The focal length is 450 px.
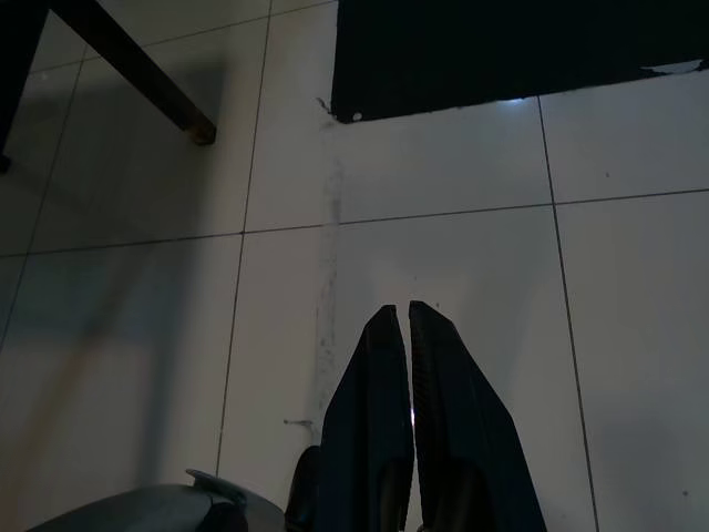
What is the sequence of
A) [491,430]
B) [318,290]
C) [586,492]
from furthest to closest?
[318,290], [586,492], [491,430]

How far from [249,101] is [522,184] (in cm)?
59.1

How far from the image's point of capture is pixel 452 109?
32.19 inches

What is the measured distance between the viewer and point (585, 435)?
594mm

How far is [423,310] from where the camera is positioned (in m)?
0.102

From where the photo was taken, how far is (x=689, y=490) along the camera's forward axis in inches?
21.51

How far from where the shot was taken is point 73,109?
113.0 cm

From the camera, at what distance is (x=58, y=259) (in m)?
0.971

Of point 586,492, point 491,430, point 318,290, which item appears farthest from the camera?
point 318,290

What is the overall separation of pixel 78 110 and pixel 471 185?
0.991 meters

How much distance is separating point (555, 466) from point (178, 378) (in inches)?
24.15

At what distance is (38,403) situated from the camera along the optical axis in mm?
875

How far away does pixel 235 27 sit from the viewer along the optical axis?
3.481 feet

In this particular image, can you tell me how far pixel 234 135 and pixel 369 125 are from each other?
0.969 ft

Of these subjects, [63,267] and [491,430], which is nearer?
[491,430]

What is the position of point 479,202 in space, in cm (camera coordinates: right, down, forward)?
(20.9, -9.7, 74.4)

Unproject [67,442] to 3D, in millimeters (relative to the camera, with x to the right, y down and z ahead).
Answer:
(-529, 337, 832)

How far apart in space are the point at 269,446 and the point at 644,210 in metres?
0.674

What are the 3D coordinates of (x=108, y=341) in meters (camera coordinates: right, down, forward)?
(-0.475, 0.158, 0.873)

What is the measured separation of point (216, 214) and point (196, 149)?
0.177 metres

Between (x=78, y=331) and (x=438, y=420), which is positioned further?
(x=78, y=331)

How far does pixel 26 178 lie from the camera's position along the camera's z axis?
1.089m

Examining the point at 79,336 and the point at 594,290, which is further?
the point at 79,336
